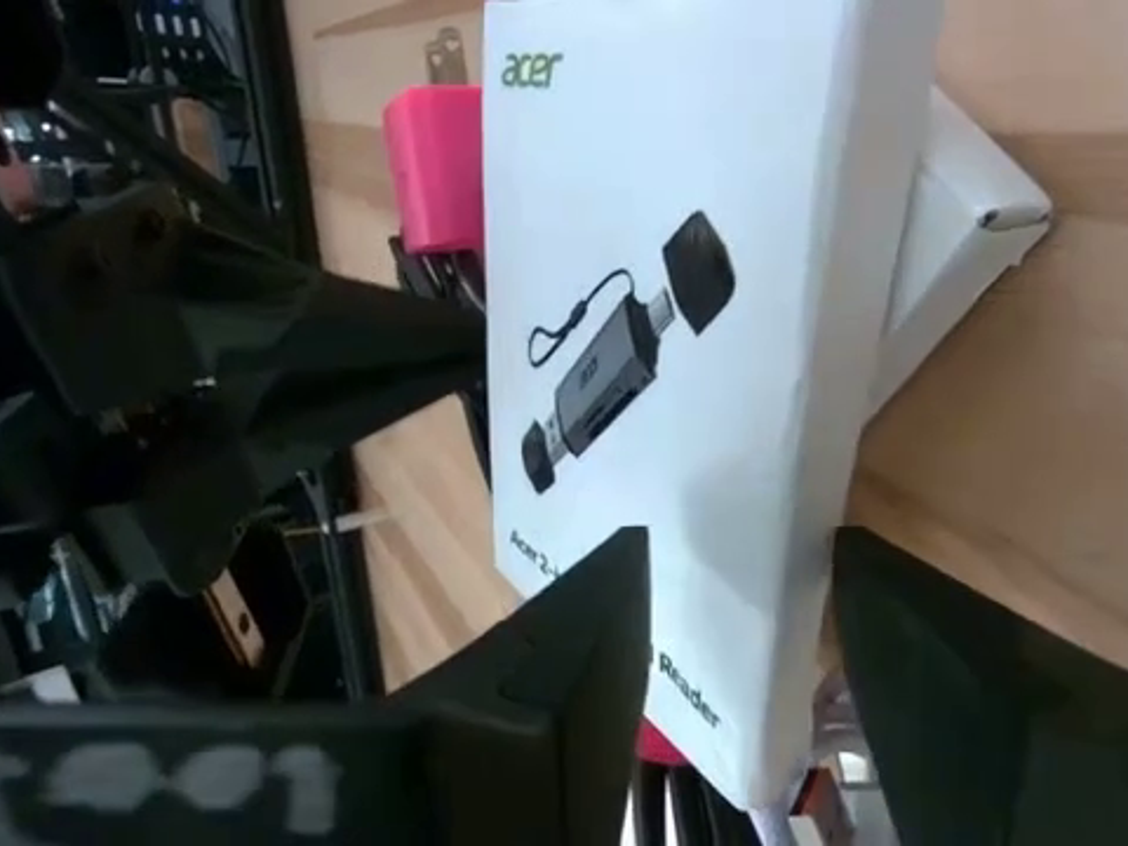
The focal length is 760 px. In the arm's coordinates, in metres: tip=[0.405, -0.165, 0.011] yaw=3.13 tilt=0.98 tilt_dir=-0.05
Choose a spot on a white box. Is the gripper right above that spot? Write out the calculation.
White box: pixel (706, 125)
Where the gripper would land: (747, 563)
Gap right in the image ≈ -0.006 m
Gap up in the image ≈ 0.059 m
Image right, in the arm's axes = (cos(yaw), sin(yaw)) = (cos(3.13), sin(3.13)) = (-1.000, 0.012)
Image up, in the arm's axes = (-sin(yaw), cos(yaw)) = (-0.012, -1.000)
Move = gap right · image right + gap up · image up = -0.006 · (-1.000, 0.012) + 0.059 · (-0.012, -1.000) = (0.005, -0.059) m
Target = tip + move = (0.405, -0.165) + (0.005, -0.059) = (0.410, -0.224) m
Length of the move = √(0.005² + (-0.059)²) = 0.059 m
Lined up (within 0.02 m)? 0.059 ≥ 0.02, so no
